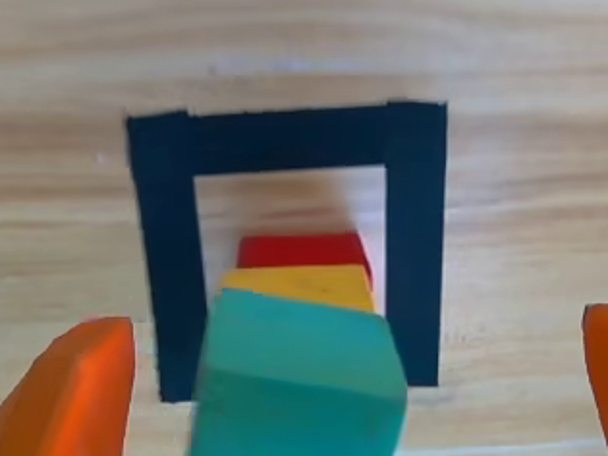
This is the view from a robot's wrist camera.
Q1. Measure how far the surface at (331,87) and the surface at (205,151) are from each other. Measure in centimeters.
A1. 4.5 centimeters

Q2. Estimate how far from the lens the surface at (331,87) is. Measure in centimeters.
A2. 24.4 centimeters

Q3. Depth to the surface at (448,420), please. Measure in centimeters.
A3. 28.0 centimeters

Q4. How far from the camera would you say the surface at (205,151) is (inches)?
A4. 9.8 inches

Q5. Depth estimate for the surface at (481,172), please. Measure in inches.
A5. 10.0 inches

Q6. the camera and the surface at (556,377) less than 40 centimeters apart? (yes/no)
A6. Yes

